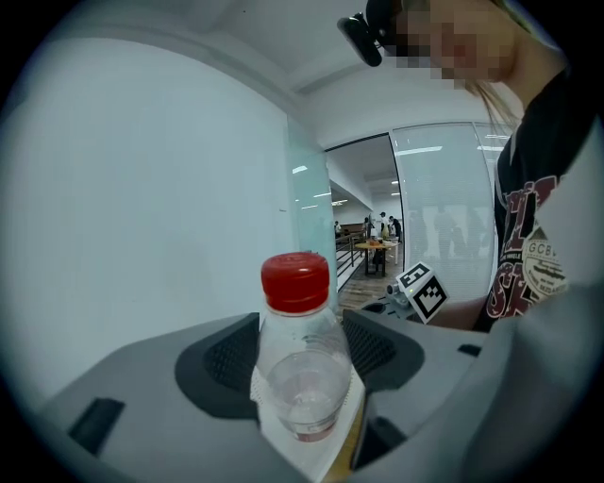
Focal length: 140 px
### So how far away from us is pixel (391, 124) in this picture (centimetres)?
123.3 centimetres from the camera.

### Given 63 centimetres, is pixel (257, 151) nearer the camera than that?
no

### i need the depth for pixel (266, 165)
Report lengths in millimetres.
I'd say 990 millimetres.

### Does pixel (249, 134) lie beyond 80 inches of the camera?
no

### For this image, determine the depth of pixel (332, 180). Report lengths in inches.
Roughly 98.2 inches.

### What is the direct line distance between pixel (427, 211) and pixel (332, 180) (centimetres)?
Approximately 169.4 centimetres.

